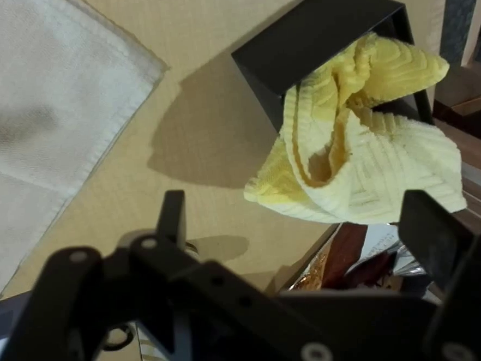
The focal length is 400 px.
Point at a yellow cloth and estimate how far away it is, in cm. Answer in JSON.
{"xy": [354, 154], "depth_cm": 32.4}
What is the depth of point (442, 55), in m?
0.863
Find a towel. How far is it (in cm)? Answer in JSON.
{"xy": [12, 80], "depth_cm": 34.6}
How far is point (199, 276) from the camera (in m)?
0.093
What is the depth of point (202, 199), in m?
0.490
